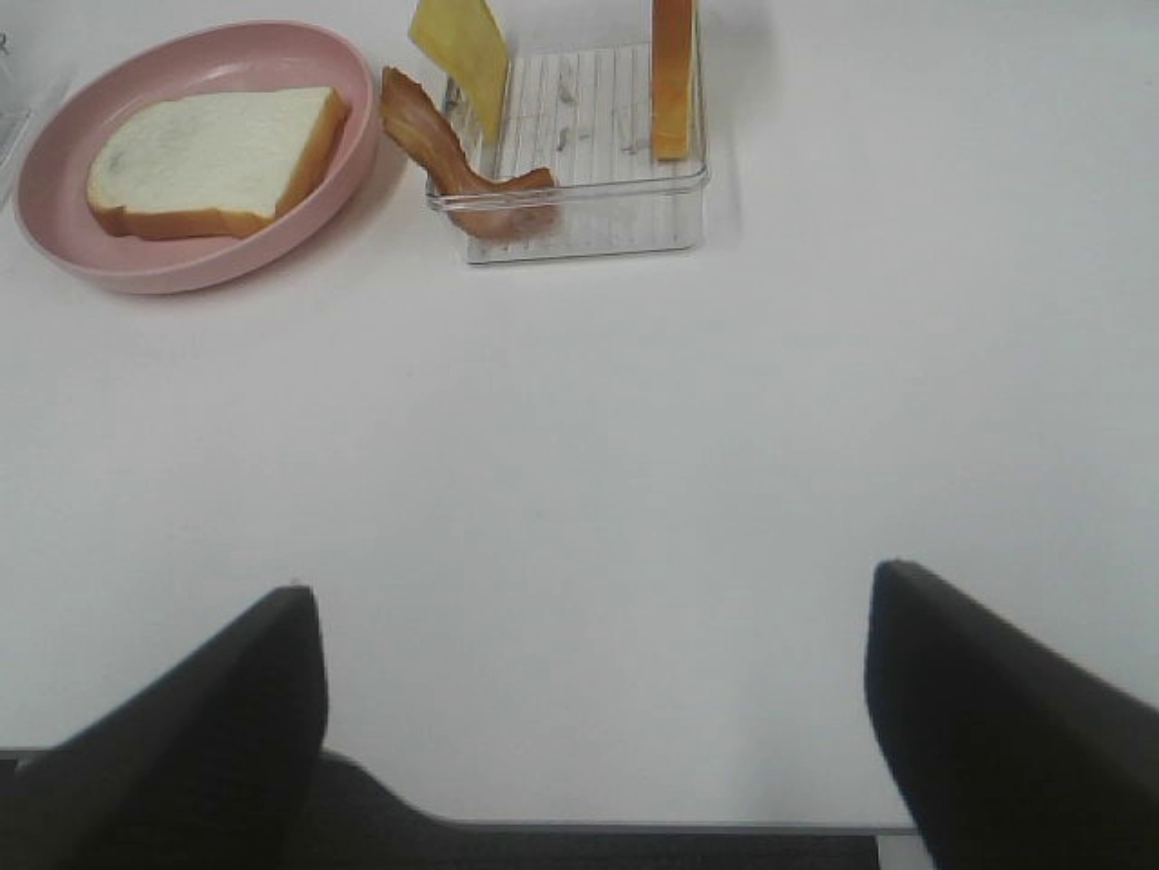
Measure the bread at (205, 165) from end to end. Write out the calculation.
True size ≈ 13.0 cm
Endpoints: (89, 173), (328, 158)
Size in the image = √((328 - 89)² + (173 - 158)²) = 239 px
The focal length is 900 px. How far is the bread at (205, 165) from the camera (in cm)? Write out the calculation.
Distance = focal length × true size / size in the image = 900 × 13.0 / 239 = 49.0 cm
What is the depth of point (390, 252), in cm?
47.5
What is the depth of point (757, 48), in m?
0.529
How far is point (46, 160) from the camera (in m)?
0.518
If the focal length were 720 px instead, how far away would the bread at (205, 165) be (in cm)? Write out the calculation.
Distance = focal length × true size / size in the image = 720 × 13.0 / 239 = 39.2 cm
